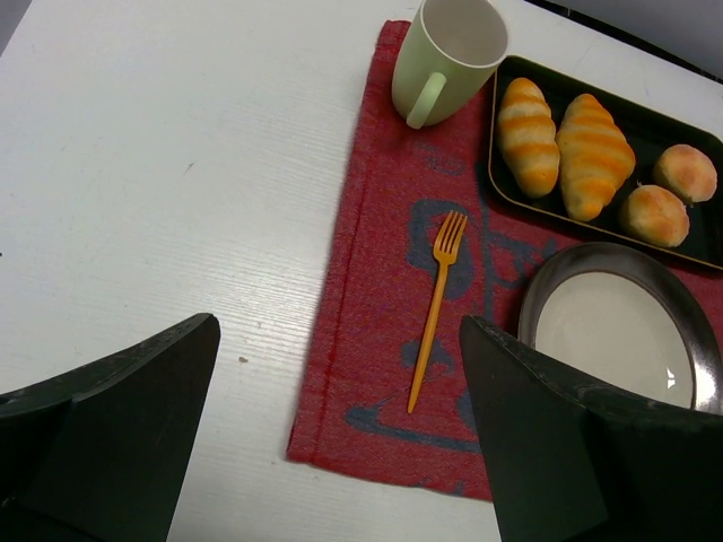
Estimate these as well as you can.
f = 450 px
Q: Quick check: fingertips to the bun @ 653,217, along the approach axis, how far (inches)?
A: 9.3 inches.
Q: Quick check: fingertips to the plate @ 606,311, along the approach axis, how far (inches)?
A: 6.3 inches.
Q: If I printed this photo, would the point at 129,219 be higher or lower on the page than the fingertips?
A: Higher.
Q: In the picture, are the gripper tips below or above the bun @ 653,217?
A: Below.
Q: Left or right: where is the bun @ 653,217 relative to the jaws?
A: Right.
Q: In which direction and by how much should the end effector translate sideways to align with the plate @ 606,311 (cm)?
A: 24.6 centimetres to the right.
